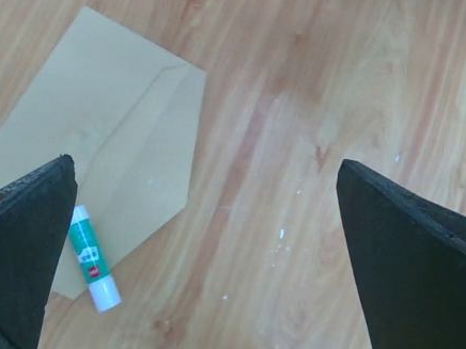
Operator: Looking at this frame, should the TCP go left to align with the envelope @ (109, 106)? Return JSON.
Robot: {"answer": true}
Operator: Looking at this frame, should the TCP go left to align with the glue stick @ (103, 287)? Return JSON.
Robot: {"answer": true}
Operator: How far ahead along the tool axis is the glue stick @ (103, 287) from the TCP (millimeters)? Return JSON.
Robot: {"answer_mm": 39}
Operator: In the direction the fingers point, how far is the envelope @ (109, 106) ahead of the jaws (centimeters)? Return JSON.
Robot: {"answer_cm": 17.7}
